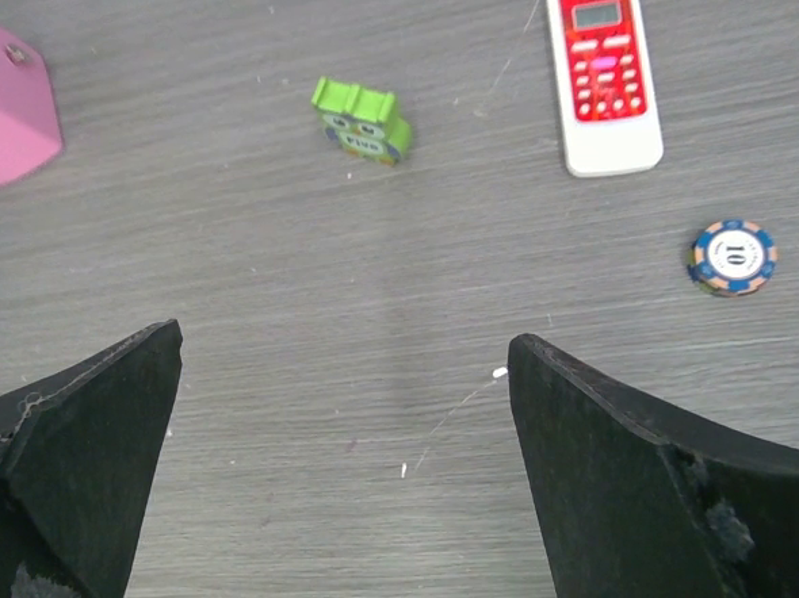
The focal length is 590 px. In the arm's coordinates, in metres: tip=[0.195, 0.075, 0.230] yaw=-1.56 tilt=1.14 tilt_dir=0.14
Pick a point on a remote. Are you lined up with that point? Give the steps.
Remote: at (610, 119)
Where the gripper would land if lowered straight down: (443, 389)
Offset right in the picture ≈ 0.107 m
Offset up in the picture ≈ 0.159 m
Picture right, in the arm's axes = (cos(yaw), sin(yaw)) = (cos(-1.56), sin(-1.56)) = (0.011, -1.000)
Picture up, in the arm's axes = (-sin(yaw), cos(yaw)) = (1.000, 0.011)
Move = offset right * picture right + offset up * picture up = 0.107 * (0.011, -1.000) + 0.159 * (1.000, 0.011) = (0.160, -0.105) m
Goal = tip + move = (0.195, 0.075) + (0.160, -0.105) = (0.355, -0.030) m
Length of the move = sqrt(0.160^2 + (-0.105)^2) = 0.191 m
Lined up (within 0.02 m)? 0.191 >= 0.02, so no
